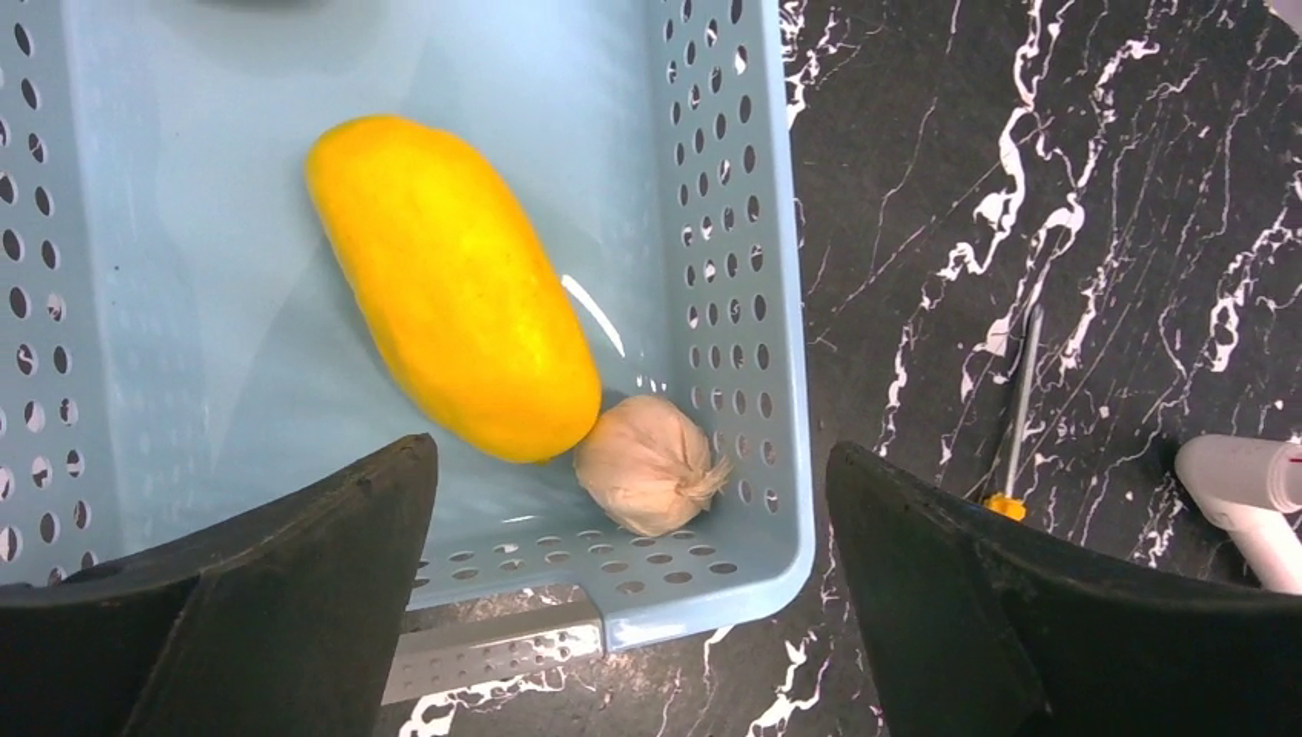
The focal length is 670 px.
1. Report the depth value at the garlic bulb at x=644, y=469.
21.4 centimetres
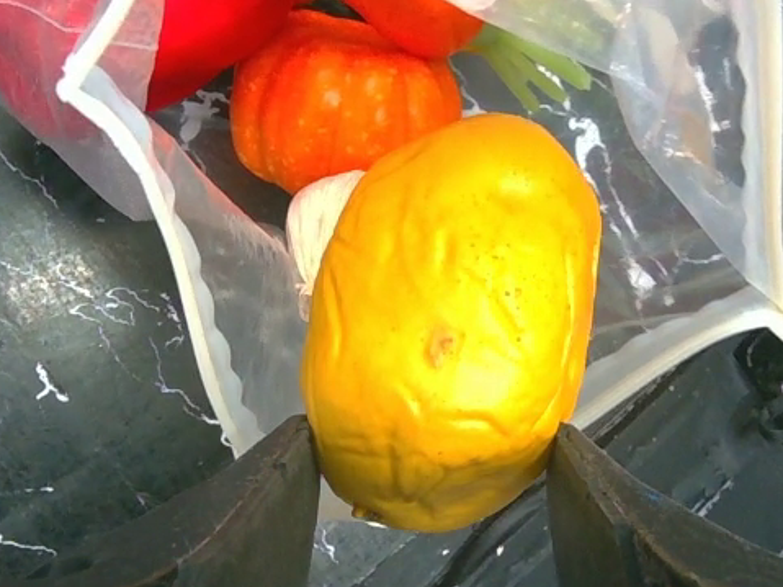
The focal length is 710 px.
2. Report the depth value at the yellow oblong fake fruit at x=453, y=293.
12.0 centimetres
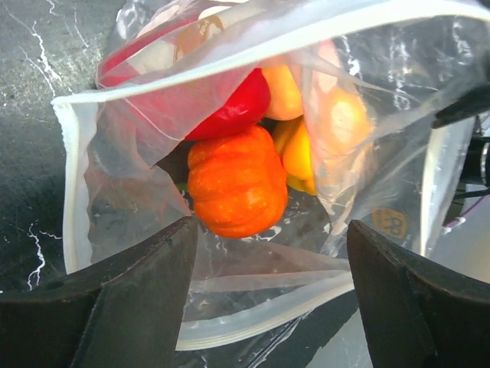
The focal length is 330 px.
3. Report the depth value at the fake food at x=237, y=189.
20.5 centimetres
